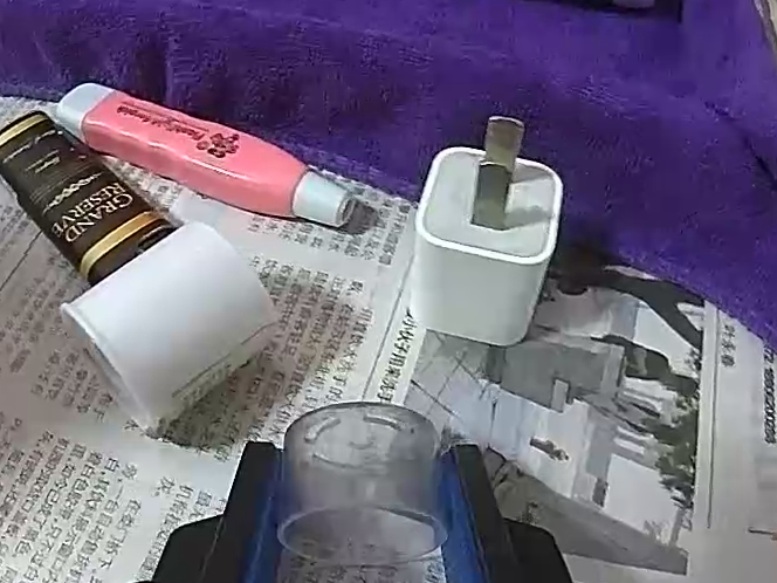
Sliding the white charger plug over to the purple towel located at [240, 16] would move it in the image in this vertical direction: up.
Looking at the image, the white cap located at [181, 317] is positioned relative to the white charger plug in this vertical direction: down.
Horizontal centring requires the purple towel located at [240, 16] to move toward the right.
